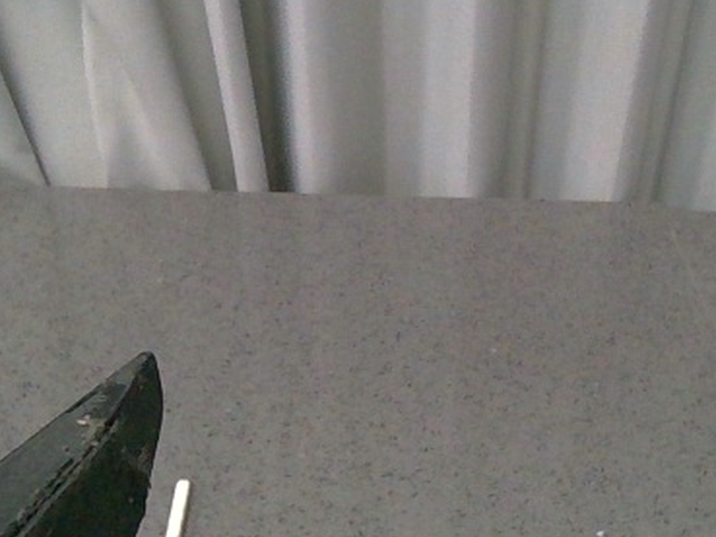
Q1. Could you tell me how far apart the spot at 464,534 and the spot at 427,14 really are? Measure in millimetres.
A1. 417 mm.

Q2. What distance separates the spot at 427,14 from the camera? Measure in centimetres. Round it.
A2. 63 cm.

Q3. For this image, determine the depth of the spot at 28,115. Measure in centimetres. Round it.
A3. 71 cm.

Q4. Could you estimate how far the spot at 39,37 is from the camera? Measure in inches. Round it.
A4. 26 in.

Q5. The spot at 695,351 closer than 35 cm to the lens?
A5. No.

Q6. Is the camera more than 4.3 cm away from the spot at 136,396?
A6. Yes.

